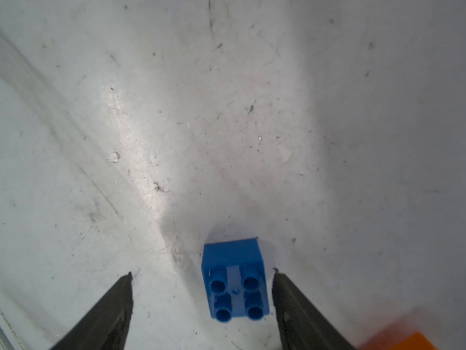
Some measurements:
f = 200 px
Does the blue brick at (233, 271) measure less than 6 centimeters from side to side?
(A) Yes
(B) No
(A)

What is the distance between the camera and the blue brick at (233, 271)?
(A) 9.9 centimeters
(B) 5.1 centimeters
(A)

